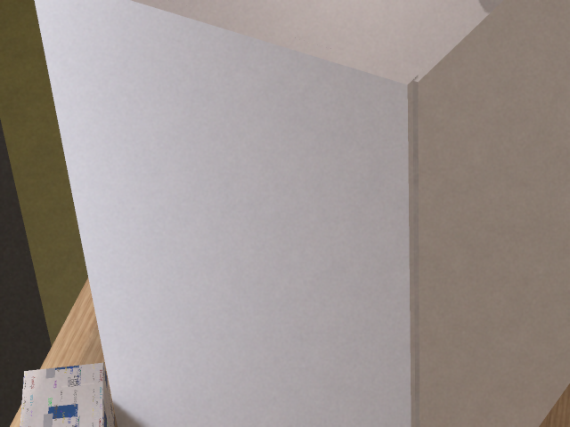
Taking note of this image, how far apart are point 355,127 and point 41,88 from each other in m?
2.45

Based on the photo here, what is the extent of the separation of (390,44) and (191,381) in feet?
1.26

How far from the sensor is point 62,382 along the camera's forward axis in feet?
4.06

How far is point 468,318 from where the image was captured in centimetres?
102.1

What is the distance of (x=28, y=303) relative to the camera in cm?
213.7

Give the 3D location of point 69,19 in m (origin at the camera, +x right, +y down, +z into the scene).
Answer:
(-0.147, -0.133, 0.969)

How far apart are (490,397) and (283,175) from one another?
0.30m

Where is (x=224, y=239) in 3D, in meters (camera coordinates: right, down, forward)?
(-0.043, 0.019, 1.006)

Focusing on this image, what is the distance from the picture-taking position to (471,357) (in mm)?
1051

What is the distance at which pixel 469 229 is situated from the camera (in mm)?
968

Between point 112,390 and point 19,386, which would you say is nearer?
point 112,390

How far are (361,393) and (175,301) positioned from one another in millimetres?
167

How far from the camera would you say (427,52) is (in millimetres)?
852

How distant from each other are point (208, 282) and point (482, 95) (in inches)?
10.17

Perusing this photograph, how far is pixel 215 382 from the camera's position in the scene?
1.11m

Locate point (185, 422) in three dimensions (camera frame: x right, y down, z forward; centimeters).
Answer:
(-8.2, 17.2, 117.2)

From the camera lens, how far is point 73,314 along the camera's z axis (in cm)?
140.9

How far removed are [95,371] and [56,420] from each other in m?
0.06

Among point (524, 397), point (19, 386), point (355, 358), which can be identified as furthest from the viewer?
point (19, 386)

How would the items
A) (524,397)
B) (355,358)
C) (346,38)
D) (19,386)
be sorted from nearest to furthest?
(346,38) < (355,358) < (524,397) < (19,386)

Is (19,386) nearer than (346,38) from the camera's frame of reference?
No

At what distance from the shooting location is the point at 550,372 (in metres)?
1.23

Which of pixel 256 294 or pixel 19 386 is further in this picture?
pixel 19 386
